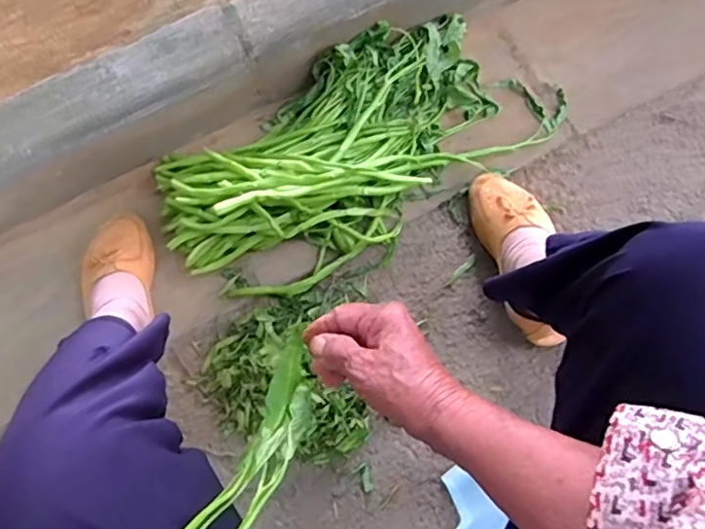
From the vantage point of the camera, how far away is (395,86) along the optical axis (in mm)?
833

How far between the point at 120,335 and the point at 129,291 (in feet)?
0.333

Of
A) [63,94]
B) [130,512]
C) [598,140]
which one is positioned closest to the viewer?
[130,512]

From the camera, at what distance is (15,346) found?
0.766 meters

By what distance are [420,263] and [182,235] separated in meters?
0.316

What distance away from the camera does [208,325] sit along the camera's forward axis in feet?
2.496

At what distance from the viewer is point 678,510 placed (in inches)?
11.15

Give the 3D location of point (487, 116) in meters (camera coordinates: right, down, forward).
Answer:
(0.192, -0.213, 0.852)

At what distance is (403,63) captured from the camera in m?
0.845

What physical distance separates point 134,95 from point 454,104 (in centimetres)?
44.5

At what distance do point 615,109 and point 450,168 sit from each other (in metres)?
0.279

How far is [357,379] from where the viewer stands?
39.4cm

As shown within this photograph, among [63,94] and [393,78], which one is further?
[393,78]

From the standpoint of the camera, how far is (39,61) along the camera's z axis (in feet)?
2.555

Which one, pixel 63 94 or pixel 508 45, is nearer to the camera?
pixel 63 94

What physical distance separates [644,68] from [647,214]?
0.251m

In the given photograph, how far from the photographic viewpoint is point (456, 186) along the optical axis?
0.819 m

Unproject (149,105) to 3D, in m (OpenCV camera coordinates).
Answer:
(-0.255, -0.199, 0.714)

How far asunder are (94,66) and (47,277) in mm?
293

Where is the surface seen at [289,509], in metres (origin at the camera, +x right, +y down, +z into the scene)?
(-0.077, 0.292, 0.710)

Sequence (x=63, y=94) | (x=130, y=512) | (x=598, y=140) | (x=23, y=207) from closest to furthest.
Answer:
(x=130, y=512) → (x=63, y=94) → (x=23, y=207) → (x=598, y=140)

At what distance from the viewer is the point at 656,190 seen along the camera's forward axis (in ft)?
2.711
